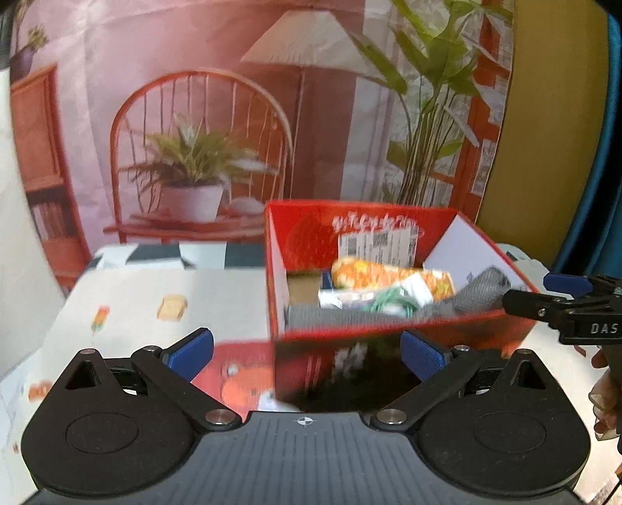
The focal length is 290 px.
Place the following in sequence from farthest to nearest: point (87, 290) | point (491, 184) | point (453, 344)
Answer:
point (491, 184) → point (87, 290) → point (453, 344)

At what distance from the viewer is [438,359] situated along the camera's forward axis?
0.098 meters

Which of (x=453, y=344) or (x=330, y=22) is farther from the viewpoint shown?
(x=330, y=22)

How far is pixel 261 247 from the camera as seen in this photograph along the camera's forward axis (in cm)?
53.4

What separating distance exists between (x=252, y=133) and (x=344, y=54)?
0.248 metres

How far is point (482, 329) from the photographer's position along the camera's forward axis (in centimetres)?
23.5

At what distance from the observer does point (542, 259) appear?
65.0 cm

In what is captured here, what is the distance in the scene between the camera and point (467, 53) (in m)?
0.449

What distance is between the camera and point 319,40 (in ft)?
1.429

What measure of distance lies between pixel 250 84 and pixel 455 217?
44.7 cm

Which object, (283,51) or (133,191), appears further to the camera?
(133,191)

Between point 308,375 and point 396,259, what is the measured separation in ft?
0.938

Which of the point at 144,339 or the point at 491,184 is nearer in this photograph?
the point at 144,339

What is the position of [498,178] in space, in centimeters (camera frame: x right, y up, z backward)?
(51.1, 22.0, -62.9)

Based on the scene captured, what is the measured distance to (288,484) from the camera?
4.0 centimetres

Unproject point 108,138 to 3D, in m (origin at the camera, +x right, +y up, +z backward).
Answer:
(-0.437, 0.269, -0.481)

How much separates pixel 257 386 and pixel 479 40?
2.604 ft

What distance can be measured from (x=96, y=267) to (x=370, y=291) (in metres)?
0.476

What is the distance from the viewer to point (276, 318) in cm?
21.3

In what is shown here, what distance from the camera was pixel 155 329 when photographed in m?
0.341

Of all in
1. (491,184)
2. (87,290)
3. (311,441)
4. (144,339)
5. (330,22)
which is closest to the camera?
(311,441)

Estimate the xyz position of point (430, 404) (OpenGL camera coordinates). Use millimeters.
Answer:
(31, -37, -62)

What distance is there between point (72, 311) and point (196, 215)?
0.358m
